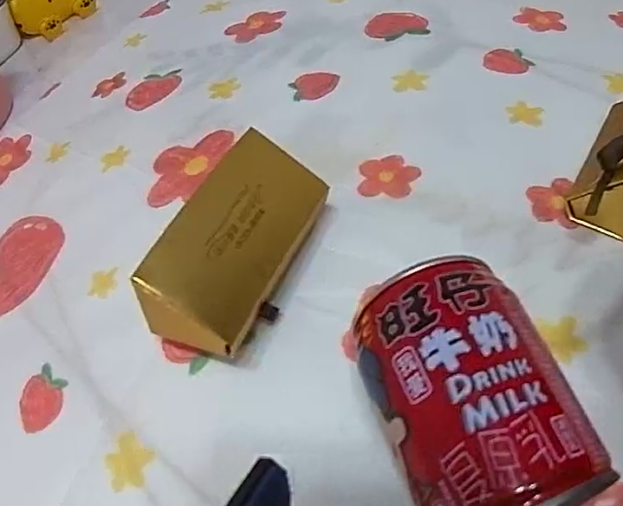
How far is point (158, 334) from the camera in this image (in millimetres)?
239

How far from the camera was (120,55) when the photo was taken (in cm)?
45.8

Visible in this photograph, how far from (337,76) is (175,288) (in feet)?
0.684

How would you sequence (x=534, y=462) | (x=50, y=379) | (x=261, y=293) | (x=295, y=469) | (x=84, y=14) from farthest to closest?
(x=84, y=14), (x=50, y=379), (x=261, y=293), (x=295, y=469), (x=534, y=462)

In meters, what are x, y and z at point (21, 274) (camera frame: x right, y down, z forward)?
(-0.190, 0.006, 0.307)

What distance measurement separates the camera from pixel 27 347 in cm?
26.9

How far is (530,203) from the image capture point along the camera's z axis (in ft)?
0.834

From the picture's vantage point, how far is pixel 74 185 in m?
0.346

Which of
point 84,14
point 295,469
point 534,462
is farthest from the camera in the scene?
point 84,14

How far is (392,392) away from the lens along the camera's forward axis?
0.510 feet

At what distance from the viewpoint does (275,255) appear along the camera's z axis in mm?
233

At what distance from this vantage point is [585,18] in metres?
0.365

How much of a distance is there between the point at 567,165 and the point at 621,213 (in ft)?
0.186

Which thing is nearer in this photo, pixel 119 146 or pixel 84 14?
pixel 119 146

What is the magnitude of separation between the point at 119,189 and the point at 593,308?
0.284m

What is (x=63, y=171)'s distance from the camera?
1.185 feet

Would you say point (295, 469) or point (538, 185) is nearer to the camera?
point (295, 469)

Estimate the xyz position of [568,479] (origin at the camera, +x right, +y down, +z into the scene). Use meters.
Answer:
(0.065, 0.059, 0.117)

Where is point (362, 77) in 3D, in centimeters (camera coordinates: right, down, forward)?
(2.9, -11.9, 34.7)

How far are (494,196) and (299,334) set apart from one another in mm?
121

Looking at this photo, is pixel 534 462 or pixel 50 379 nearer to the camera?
pixel 534 462

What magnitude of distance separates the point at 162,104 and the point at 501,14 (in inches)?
10.60

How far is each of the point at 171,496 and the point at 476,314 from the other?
14.7 cm
